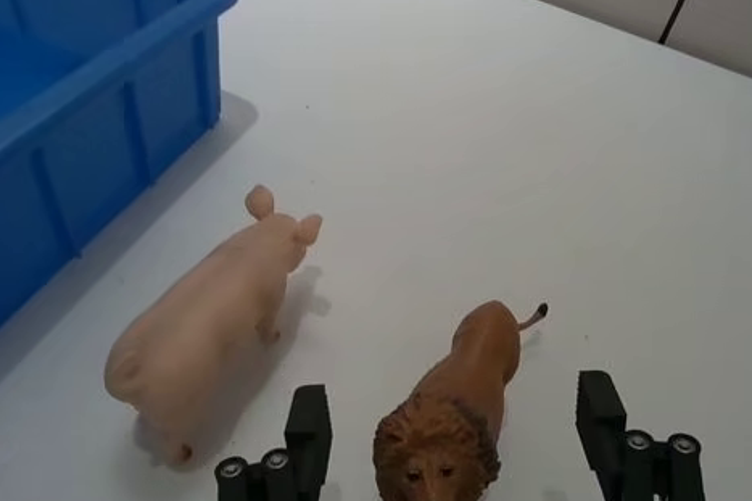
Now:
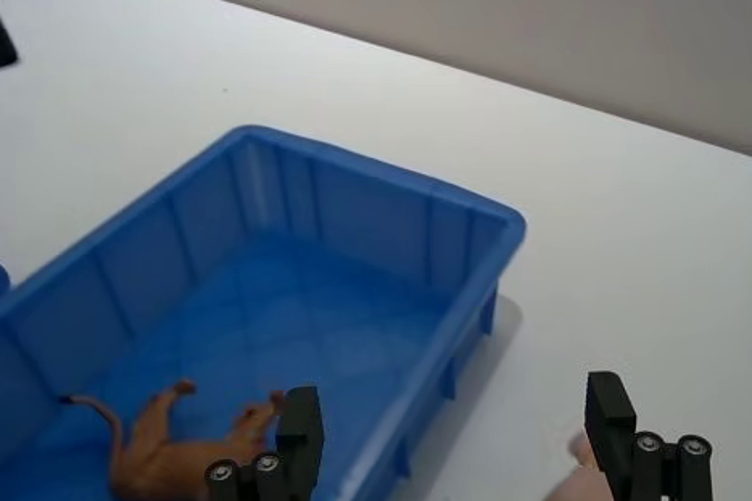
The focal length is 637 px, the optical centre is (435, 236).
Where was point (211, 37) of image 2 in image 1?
out of view
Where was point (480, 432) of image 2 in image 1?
[180, 219]
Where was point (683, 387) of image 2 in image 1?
[419, 185]
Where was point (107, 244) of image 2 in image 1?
out of view
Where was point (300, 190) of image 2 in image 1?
out of view
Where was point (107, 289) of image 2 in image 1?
out of view
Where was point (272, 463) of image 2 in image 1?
on the gripper
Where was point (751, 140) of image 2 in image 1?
out of view
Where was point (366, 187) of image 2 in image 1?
out of view
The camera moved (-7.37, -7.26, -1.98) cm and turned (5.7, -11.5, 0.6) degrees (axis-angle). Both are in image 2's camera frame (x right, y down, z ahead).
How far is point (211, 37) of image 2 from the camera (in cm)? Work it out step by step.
Same point in image 1: out of view, so can't triangulate
Estimated depth ≈ 61.4 cm
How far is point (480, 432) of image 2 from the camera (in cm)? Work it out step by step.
Same point in image 1: (180, 219)
Lens distortion: small
With the camera's turn undone = (180, 219) rotated by (-5.7, 11.5, -0.6) degrees = (319, 284)
Shift in x = 319 - 480 = -161 px
Pixels from centre = 319 - 435 = -116 px
Depth = (focal length × move right - pixels from centre × move ahead) / shift = (637 × (-7.37) - (-116) × (-1.98)) / (-161) = (-4694.69 - 229.68) / (-161) = -4924.37 / (-161) = 30.6 cm
